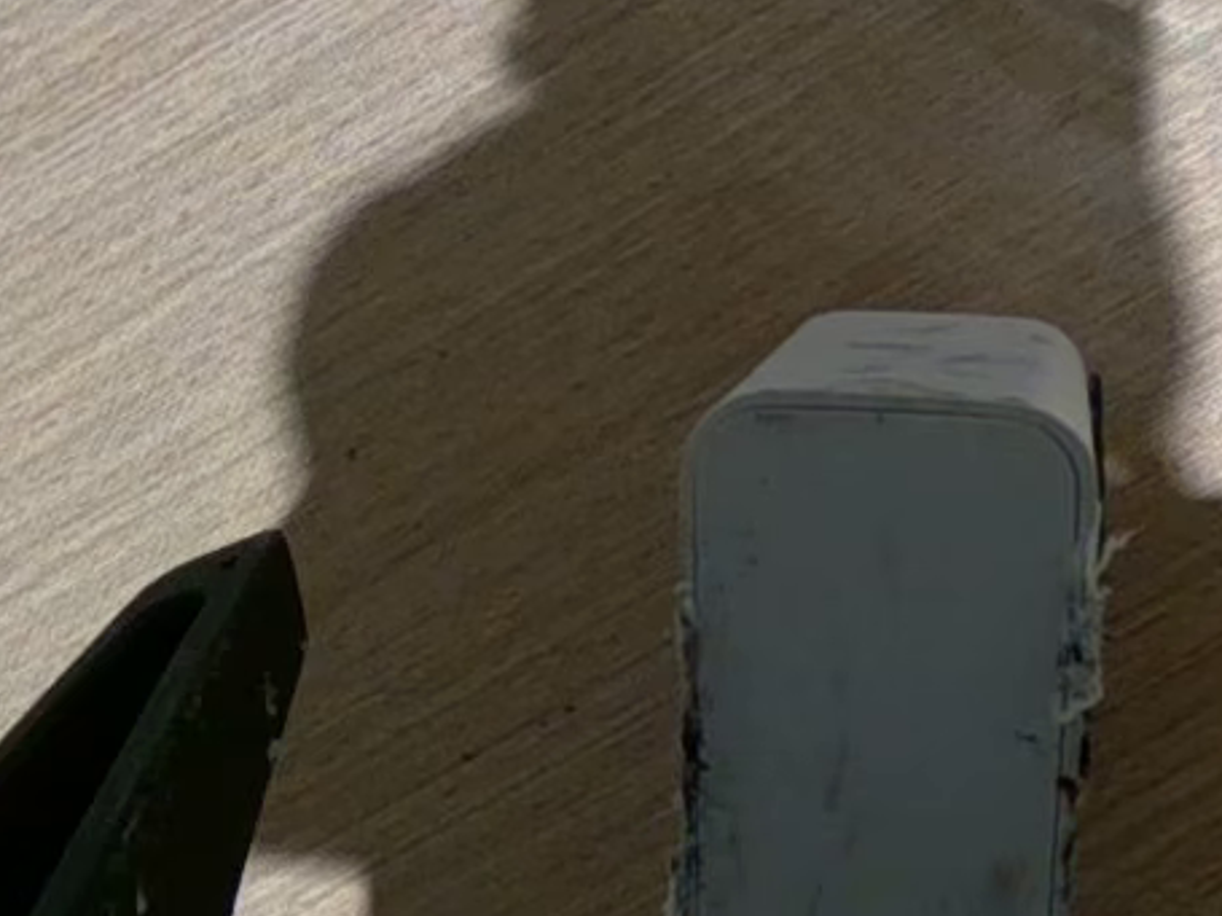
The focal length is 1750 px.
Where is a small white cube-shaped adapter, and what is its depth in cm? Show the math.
Location: (890, 471)
Edges: (689, 714), (1083, 727)
Size in pixels = sqrt((1083 - 689)**2 + (727 - 714)**2) = 394 px
Actual size ~ 2.7 cm
Depth = focal length * actual size / size in pixels = 1750 * 2.7 / 394 = 12.0 cm
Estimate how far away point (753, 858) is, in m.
0.123
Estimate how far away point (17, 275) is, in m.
0.180
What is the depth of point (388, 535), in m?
0.176
